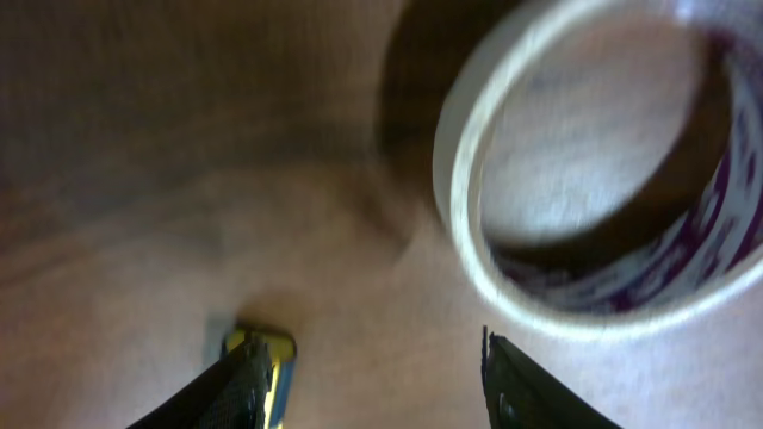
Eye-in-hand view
Starting from the current fingertip position, how should the arm move in the gripper frame to reach the tape roll?
a: left by 9.0 cm, up by 1.3 cm and forward by 2.0 cm b: right by 9.0 cm, up by 1.3 cm and forward by 2.0 cm
-> b: right by 9.0 cm, up by 1.3 cm and forward by 2.0 cm
